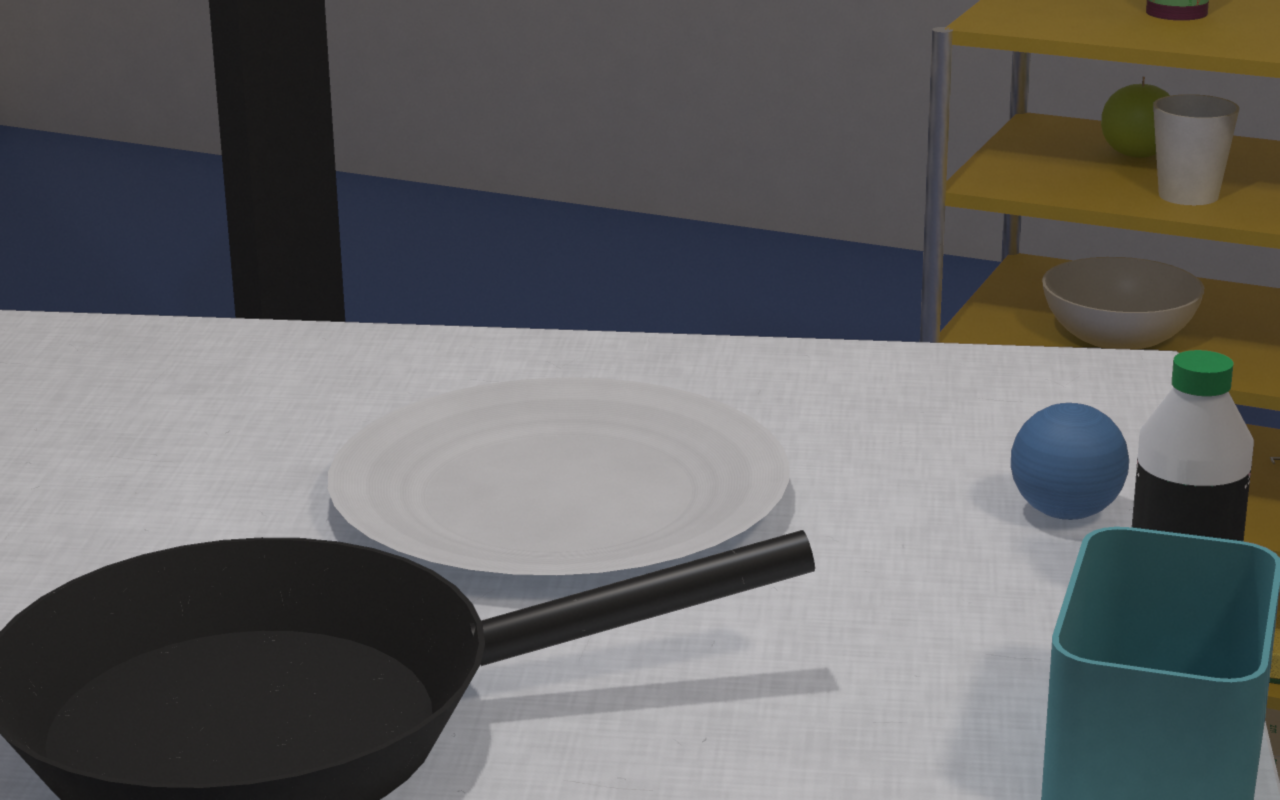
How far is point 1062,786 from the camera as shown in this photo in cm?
106.4

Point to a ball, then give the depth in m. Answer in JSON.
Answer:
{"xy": [1069, 461], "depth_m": 1.314}

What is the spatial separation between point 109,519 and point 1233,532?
63.0 centimetres

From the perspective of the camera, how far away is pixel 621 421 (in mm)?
1463

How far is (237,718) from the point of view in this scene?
1154 mm

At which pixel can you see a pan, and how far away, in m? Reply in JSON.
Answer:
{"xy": [288, 664], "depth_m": 1.202}

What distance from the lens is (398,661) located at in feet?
3.949

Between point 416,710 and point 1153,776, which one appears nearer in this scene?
point 1153,776

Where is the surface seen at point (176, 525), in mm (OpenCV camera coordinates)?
(-266, 72, 1358)

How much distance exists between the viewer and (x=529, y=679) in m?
1.194

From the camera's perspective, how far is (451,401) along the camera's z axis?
1.474 meters

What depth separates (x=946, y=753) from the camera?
112.6 centimetres

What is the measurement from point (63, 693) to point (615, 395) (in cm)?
44.0

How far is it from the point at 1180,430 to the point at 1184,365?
0.033m

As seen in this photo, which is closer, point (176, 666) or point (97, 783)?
point (97, 783)

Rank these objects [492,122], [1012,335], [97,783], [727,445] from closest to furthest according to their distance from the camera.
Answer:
[97,783]
[727,445]
[1012,335]
[492,122]

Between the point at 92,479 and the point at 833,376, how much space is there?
18.82 inches

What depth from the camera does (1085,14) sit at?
246.6 cm

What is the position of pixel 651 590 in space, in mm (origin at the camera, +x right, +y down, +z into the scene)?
(6, 93, 1159)
